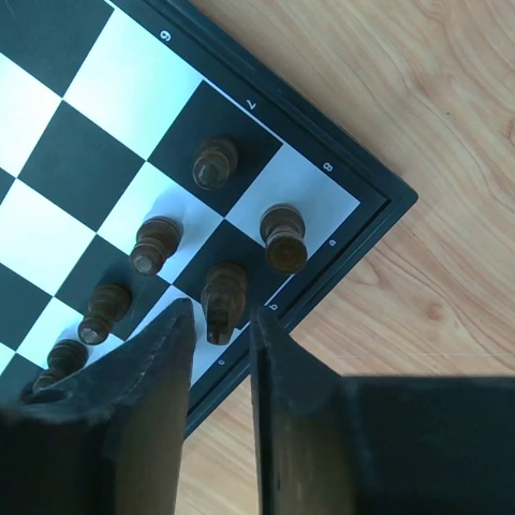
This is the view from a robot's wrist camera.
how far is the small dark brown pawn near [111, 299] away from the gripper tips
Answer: I estimate 0.053 m.
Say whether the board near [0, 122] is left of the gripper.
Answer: Yes
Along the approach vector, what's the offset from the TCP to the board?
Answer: 0.059 m from the fingertips.
